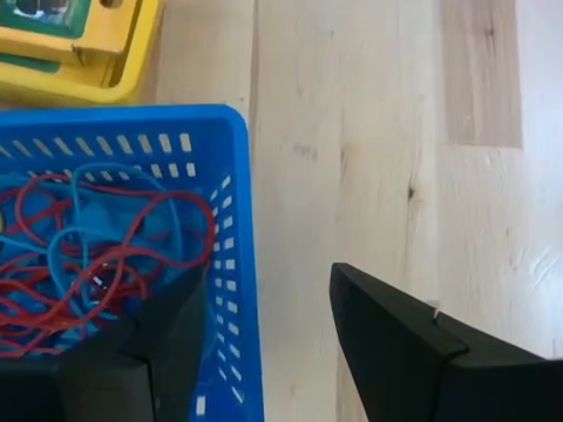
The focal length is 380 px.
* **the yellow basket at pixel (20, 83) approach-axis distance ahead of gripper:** 40 mm
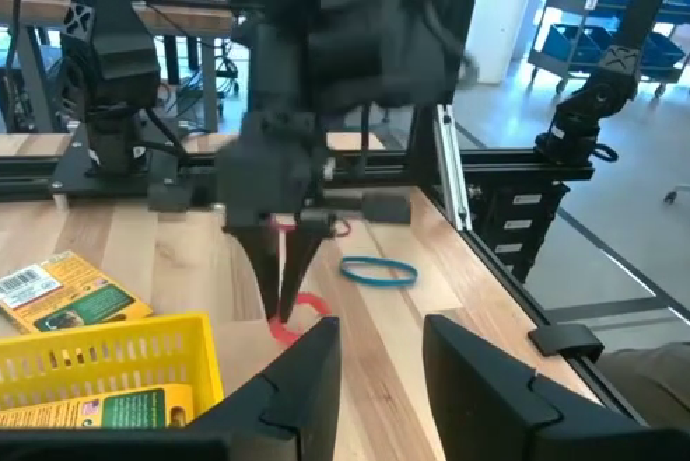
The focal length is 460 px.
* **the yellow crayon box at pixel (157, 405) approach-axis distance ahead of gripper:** 122 mm
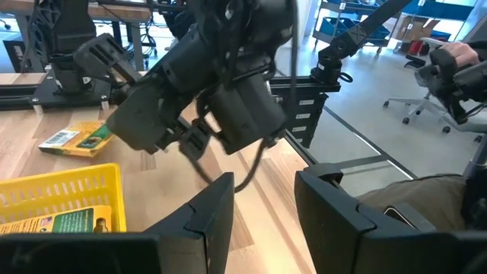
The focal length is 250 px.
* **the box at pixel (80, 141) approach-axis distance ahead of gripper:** 248 mm
